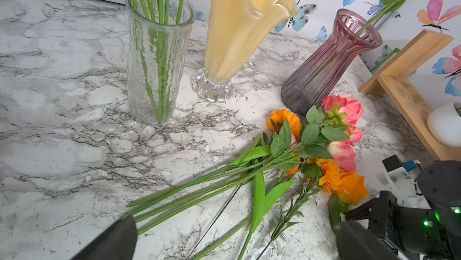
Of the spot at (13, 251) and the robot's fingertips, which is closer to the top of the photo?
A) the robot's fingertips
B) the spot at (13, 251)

A) the robot's fingertips

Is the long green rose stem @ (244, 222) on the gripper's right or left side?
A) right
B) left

A) right

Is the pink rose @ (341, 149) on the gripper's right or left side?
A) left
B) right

B) right

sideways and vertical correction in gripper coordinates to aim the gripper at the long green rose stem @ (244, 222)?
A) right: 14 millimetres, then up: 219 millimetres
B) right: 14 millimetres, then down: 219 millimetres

B) right: 14 millimetres, then down: 219 millimetres

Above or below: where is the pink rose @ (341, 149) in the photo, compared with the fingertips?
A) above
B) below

A) above

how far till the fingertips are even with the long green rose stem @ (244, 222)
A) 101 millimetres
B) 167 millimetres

B) 167 millimetres

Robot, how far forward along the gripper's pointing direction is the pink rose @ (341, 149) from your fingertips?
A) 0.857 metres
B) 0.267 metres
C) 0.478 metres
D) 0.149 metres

B) 0.267 metres

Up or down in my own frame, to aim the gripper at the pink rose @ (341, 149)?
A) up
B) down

B) down

